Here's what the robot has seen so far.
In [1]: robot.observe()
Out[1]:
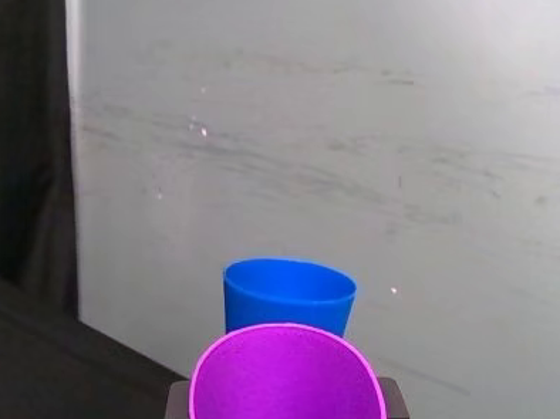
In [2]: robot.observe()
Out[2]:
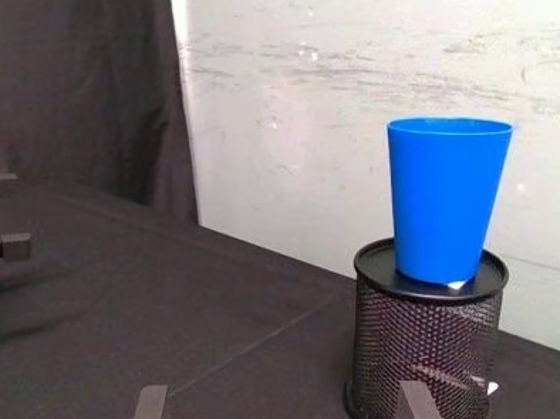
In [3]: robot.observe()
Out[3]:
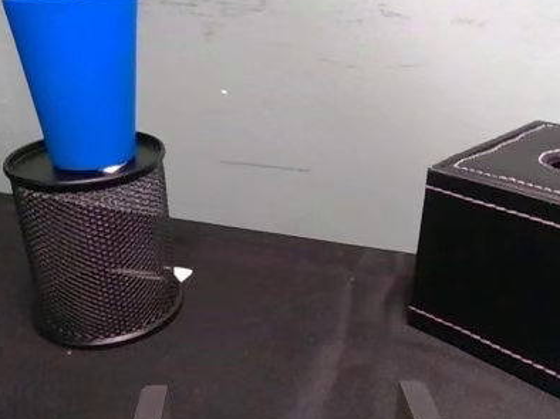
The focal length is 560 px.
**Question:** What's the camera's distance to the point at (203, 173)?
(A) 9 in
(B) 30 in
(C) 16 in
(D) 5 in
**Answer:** (B)

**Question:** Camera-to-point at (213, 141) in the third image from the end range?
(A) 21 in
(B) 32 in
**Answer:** (B)

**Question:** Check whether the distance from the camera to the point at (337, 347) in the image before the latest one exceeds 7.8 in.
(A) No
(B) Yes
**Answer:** (B)

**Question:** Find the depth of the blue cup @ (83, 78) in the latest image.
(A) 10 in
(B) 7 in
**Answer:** (A)

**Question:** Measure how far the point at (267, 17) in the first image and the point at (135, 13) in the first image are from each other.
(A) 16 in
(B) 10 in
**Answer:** (B)

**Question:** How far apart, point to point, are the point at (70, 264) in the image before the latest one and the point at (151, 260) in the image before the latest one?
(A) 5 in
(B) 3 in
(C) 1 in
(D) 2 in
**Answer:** (B)

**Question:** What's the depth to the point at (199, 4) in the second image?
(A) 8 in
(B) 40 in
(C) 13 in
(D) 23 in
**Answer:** (B)

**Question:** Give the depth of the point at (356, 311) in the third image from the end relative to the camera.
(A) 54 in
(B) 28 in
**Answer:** (B)

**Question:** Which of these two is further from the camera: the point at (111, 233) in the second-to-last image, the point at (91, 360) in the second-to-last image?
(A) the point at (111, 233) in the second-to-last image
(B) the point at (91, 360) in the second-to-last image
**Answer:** (A)

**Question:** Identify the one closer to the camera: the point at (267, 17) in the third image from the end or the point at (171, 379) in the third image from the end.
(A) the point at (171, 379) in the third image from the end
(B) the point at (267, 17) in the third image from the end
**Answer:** (A)

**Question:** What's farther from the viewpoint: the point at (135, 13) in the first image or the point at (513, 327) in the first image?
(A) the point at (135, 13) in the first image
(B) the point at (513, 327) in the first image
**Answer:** (A)

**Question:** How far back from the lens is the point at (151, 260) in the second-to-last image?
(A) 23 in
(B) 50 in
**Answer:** (A)

